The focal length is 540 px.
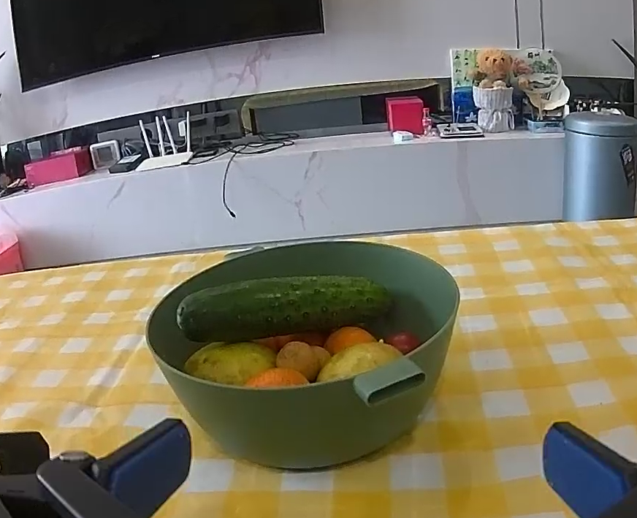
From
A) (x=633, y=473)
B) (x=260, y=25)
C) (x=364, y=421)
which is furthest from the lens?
(x=260, y=25)

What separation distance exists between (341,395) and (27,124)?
229.6 cm

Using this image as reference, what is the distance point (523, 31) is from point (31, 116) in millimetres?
1996

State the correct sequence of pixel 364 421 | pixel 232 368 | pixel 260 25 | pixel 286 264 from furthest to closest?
1. pixel 260 25
2. pixel 286 264
3. pixel 232 368
4. pixel 364 421

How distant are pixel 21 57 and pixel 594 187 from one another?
2153 millimetres

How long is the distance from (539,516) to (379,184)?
1.62 m

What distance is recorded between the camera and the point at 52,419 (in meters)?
0.38

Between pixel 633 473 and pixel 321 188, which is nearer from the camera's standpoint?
pixel 633 473

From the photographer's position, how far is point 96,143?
210.0 centimetres

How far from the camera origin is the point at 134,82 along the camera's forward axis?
6.488ft

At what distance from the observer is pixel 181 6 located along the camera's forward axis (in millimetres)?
1775

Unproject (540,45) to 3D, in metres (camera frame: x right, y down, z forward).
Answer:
(0.812, -0.817, 1.827)

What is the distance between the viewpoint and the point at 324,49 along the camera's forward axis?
189.6cm

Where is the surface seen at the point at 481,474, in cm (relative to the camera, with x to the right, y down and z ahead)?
(9.1, 12.2, 28.3)

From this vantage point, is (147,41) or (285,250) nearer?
(285,250)

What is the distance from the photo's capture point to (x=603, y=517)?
64 mm

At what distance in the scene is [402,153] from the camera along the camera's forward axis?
1774mm

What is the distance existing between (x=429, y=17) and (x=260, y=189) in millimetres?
874

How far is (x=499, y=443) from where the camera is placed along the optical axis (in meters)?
0.31

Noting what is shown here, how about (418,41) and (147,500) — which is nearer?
(147,500)

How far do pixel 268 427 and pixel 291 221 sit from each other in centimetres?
162.3

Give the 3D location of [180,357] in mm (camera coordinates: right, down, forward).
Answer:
(-92, 64, 350)

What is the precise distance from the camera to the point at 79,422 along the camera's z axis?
373 mm
